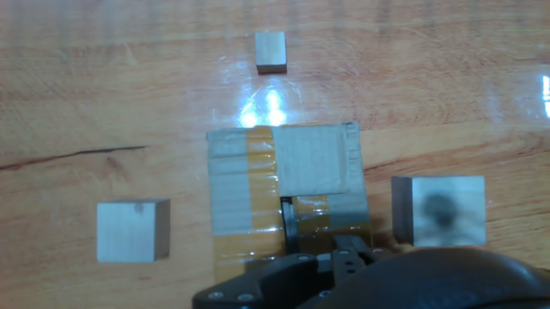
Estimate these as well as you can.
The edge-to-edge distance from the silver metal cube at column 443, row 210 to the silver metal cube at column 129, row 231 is 8.2 in.
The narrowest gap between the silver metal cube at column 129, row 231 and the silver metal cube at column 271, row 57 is 5.8 in.
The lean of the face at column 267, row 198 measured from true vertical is 89 degrees.
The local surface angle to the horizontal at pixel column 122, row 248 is 1 degree.
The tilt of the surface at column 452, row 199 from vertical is 89 degrees.
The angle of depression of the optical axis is 88 degrees.
